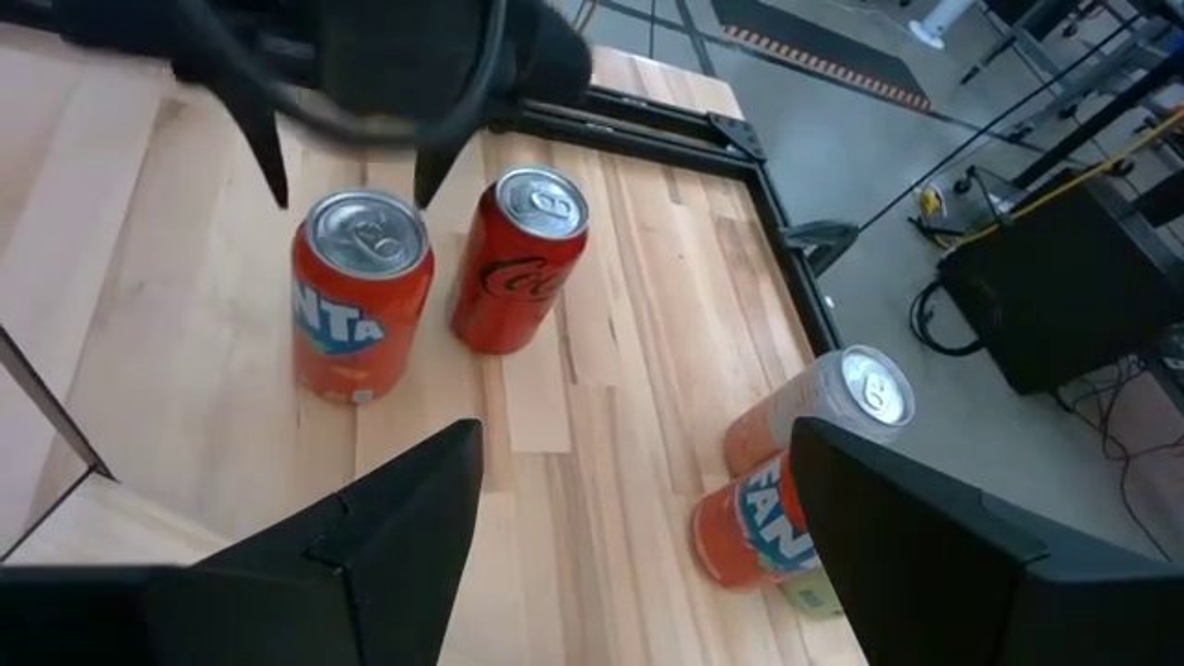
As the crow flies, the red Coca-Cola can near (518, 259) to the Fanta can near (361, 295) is 88mm.
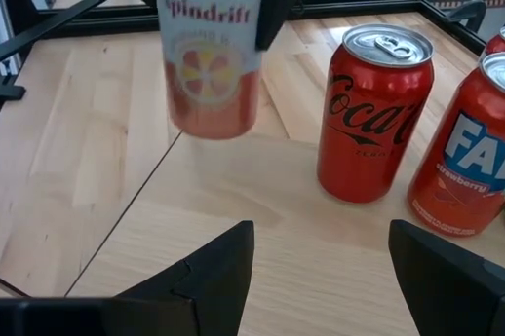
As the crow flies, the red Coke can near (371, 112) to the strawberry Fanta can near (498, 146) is 72mm.
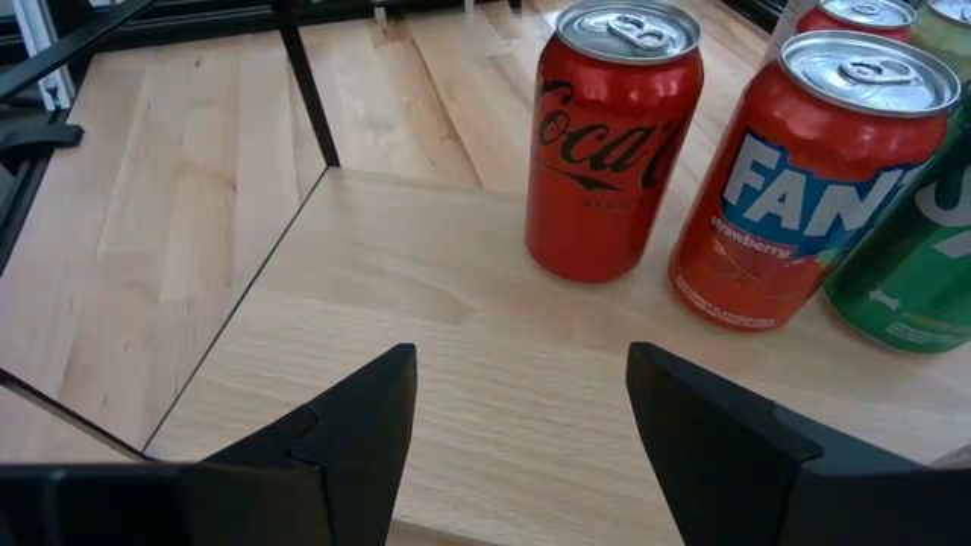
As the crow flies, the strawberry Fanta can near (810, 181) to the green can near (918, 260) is 78mm.
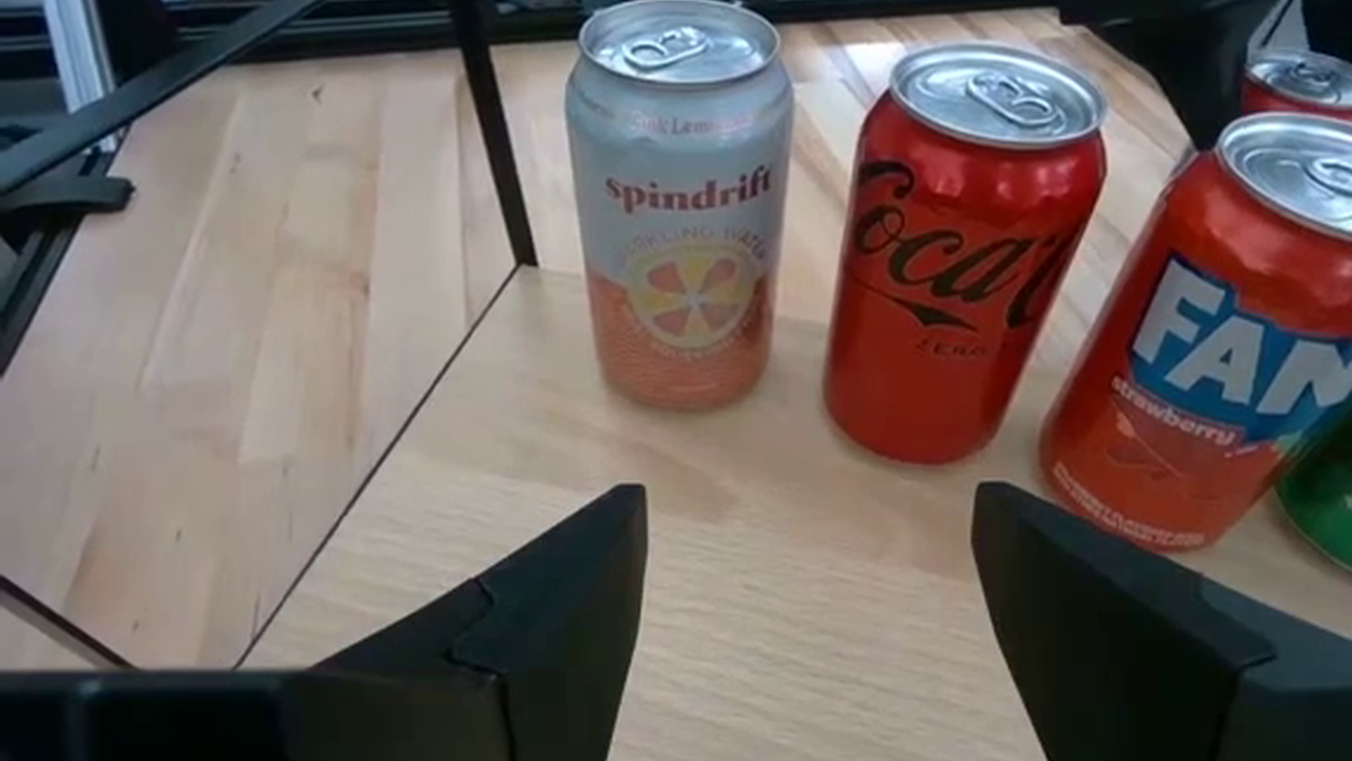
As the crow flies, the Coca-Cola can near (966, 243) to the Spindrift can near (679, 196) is 76mm.
